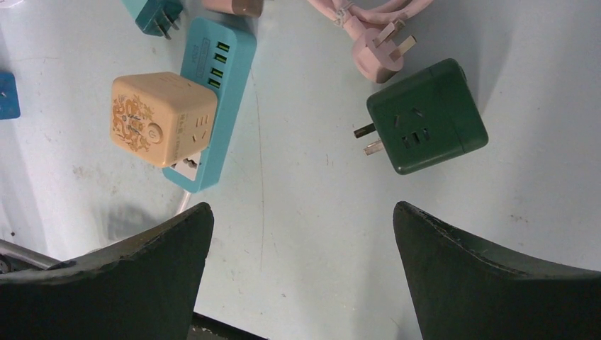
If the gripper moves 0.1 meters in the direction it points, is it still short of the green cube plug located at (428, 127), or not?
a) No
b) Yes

a) No

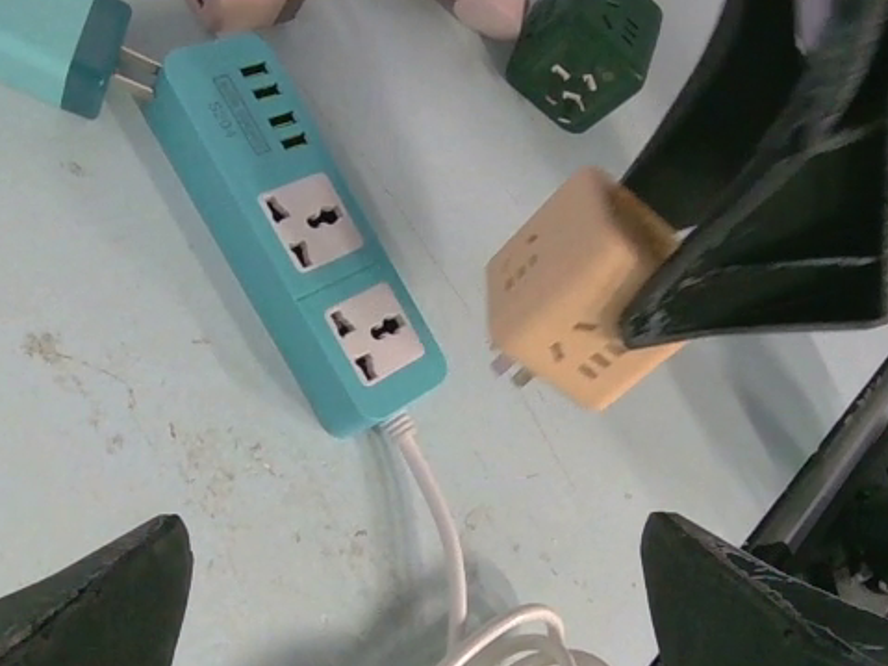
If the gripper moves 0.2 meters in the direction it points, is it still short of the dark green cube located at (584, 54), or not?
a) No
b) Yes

b) Yes

